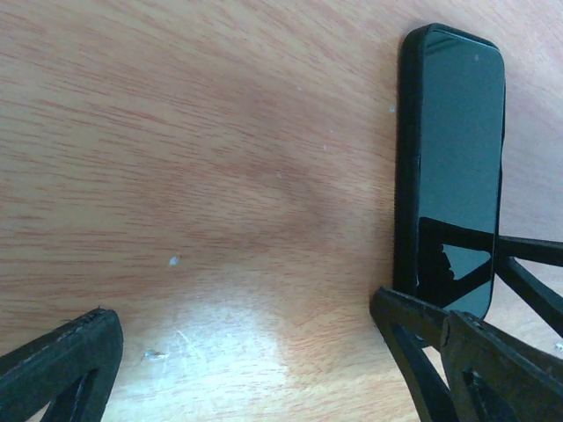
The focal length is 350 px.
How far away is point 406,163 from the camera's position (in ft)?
0.516

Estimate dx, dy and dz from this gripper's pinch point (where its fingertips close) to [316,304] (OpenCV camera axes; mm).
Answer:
(15, 5, 45)

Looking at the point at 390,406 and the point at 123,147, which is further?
the point at 390,406

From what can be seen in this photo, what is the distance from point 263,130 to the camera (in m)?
0.120

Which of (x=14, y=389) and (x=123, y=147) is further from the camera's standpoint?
(x=123, y=147)

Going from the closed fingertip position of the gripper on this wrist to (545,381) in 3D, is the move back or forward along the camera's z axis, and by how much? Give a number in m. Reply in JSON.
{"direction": "back", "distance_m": 0.036}

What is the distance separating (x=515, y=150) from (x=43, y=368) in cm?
26.5

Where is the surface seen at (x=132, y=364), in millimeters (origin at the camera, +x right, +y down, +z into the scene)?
(-44, 47, 102)

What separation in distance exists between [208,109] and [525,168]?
22.9 cm

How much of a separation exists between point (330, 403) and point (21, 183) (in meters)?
0.141

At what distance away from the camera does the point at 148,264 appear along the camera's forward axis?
0.102 meters

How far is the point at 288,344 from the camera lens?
0.440ft

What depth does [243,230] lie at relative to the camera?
11.9 centimetres

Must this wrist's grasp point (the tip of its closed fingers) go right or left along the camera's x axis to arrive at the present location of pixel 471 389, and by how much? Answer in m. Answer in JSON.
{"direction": "right", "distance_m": 0.045}

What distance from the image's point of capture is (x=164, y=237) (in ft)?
0.343

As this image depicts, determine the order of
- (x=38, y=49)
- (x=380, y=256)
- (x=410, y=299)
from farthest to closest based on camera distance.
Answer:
(x=380, y=256)
(x=410, y=299)
(x=38, y=49)

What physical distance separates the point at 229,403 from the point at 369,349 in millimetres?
72

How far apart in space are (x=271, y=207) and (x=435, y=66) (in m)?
0.104

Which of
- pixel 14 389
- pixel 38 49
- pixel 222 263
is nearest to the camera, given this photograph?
pixel 14 389

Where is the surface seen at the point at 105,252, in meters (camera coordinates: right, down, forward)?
(-0.049, 0.012, 0.096)

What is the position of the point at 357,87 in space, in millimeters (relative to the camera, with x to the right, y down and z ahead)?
(33, -50, 143)

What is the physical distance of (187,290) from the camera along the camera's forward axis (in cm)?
11.0

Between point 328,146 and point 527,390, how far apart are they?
0.098 metres

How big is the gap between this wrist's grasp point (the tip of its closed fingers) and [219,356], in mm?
35

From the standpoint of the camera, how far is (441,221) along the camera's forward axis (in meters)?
0.167

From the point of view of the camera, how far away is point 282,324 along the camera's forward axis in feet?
0.432

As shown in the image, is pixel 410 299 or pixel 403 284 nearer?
pixel 410 299
